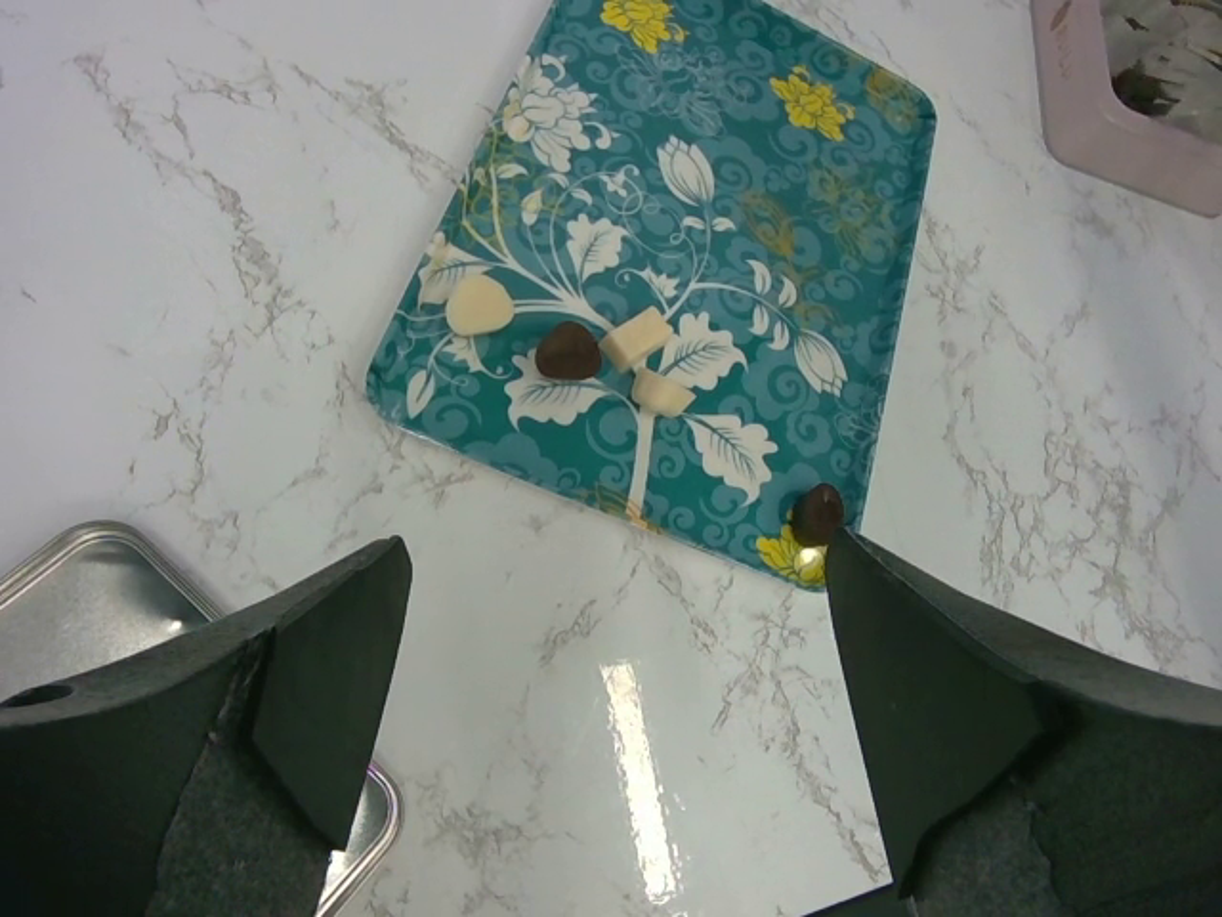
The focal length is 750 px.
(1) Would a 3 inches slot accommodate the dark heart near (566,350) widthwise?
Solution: yes
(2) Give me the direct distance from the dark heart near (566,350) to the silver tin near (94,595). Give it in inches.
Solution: 9.0 inches
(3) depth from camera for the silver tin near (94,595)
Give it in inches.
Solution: 12.0 inches
